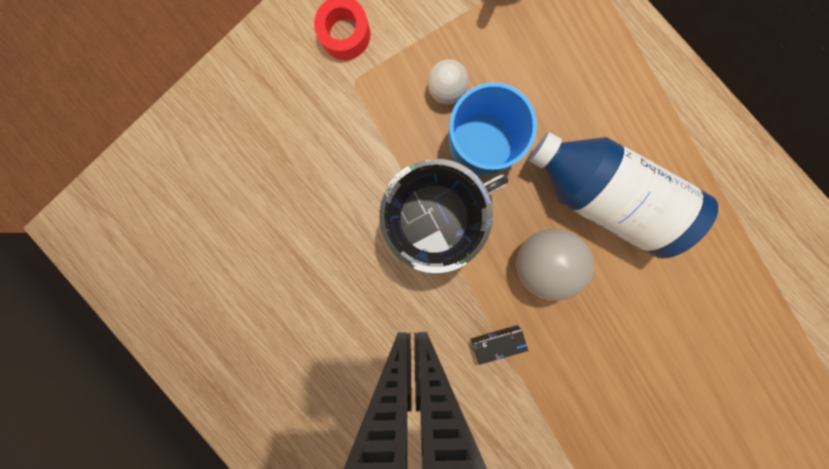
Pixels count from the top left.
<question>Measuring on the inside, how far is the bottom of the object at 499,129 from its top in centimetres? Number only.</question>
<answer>5.7</answer>
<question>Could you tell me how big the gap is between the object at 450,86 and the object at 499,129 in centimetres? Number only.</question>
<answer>1.2</answer>
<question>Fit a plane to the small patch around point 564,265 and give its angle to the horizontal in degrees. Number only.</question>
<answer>8</answer>
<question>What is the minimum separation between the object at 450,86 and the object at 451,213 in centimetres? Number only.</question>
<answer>7.2</answer>
